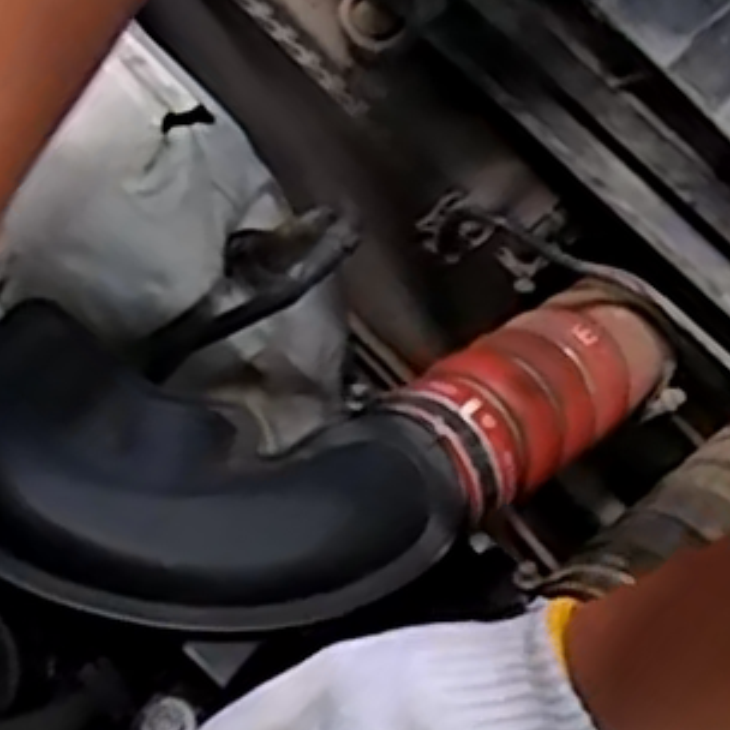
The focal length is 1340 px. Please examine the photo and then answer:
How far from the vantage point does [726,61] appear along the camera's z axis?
0.469m

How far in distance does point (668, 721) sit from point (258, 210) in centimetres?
31.8

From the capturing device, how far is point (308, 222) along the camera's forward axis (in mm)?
546

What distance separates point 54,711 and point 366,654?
10.9cm

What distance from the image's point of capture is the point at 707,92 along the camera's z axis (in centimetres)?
46.8

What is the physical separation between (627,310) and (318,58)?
0.188 metres

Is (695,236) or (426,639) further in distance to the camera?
(695,236)

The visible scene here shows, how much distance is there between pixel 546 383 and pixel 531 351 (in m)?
0.018

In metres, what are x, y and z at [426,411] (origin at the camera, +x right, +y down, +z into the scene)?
(0.023, 0.017, 0.503)

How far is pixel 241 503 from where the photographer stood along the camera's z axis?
0.474m

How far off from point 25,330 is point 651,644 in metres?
0.249

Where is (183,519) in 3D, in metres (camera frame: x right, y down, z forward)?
(-0.060, 0.052, 0.466)

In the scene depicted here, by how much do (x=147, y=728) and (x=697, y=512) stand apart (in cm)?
21.9

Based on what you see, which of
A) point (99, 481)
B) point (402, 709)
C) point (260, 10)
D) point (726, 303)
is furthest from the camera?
point (260, 10)

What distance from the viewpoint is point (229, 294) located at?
1.838 ft

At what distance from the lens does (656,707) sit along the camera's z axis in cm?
34.8

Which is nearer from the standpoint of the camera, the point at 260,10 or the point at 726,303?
the point at 726,303

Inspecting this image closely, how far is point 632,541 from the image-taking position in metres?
0.508

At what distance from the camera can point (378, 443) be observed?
490 mm

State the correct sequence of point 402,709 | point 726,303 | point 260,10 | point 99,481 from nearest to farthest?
point 402,709 < point 99,481 < point 726,303 < point 260,10

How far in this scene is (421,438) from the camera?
0.487m

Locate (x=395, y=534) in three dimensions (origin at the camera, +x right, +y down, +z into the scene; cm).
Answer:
(1.1, 6.0, 47.8)
